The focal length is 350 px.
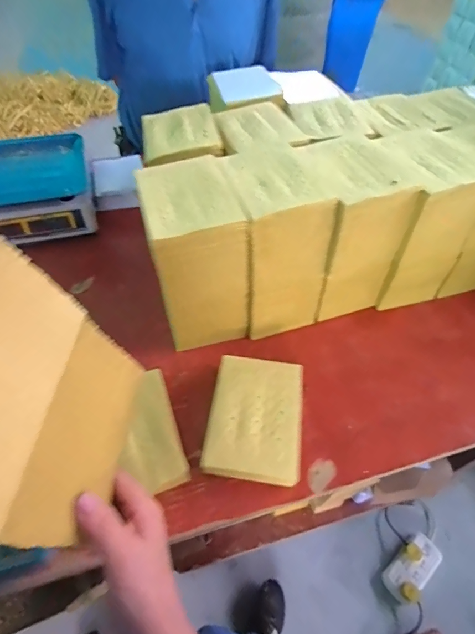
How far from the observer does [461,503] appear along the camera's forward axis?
4.018 feet

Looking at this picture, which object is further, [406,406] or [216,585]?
[216,585]

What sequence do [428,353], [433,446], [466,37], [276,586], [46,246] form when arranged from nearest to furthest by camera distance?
[433,446]
[428,353]
[46,246]
[276,586]
[466,37]

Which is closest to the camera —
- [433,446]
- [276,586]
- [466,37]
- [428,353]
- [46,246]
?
[433,446]

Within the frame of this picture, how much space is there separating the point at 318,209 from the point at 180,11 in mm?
662

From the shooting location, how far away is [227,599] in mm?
1106

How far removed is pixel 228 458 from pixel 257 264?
0.26m

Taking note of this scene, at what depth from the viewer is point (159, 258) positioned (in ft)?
1.39

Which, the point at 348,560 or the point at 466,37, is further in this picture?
the point at 466,37

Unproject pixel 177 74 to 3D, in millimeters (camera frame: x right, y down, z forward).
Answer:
(-145, -587, 857)

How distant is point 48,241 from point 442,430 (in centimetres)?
74.6

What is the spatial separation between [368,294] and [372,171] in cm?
20.6

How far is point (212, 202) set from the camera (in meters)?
0.46

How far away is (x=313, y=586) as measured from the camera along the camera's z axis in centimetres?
108.2

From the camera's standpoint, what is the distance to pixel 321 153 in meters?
0.52

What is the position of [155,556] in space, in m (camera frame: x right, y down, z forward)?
(-0.068, 0.197, 0.291)

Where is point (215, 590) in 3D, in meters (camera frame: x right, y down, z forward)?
(-0.071, 0.862, 1.116)

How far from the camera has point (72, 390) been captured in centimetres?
28.3

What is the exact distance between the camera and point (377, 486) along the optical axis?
748 millimetres

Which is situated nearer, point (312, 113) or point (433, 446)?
point (433, 446)

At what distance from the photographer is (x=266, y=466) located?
1.426 feet

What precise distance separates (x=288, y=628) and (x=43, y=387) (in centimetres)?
120.0

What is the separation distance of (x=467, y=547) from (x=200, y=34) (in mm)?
1677
